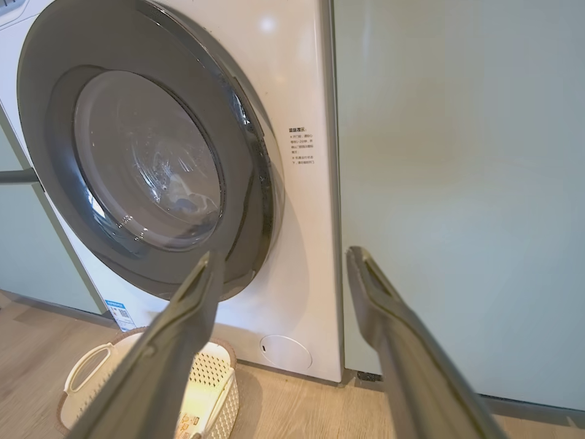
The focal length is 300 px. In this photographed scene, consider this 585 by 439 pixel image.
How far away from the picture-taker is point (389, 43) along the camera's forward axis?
0.979ft

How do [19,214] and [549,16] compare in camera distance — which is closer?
[549,16]

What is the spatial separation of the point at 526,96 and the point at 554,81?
0.024 m

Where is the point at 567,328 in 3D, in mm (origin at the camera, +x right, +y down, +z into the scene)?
(370, 147, 397)

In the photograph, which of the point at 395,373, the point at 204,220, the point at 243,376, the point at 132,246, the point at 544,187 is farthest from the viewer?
the point at 243,376

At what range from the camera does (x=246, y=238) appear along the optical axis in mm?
432

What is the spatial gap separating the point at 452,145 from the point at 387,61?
0.377 ft

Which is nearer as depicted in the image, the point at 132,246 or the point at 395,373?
the point at 395,373

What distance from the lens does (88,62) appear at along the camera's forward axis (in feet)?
1.304

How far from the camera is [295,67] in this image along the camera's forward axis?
1.099ft

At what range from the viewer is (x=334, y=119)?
1.168ft

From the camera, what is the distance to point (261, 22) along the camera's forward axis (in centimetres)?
31.7

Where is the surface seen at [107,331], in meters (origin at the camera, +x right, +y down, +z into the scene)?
(-0.547, 0.332, 0.860)

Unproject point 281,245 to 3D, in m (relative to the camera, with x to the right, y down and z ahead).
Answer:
(-0.019, 0.041, 0.471)

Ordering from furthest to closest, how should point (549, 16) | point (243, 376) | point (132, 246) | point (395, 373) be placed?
point (243, 376) → point (132, 246) → point (549, 16) → point (395, 373)

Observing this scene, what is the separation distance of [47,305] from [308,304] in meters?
1.038

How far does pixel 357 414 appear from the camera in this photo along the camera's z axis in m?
0.570

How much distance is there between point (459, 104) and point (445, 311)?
0.950 feet

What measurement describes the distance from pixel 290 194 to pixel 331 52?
18.2 centimetres

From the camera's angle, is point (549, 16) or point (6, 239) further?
point (6, 239)

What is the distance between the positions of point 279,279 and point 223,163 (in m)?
0.219

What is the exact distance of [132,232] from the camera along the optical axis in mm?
577

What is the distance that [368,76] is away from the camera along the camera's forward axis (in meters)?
0.319
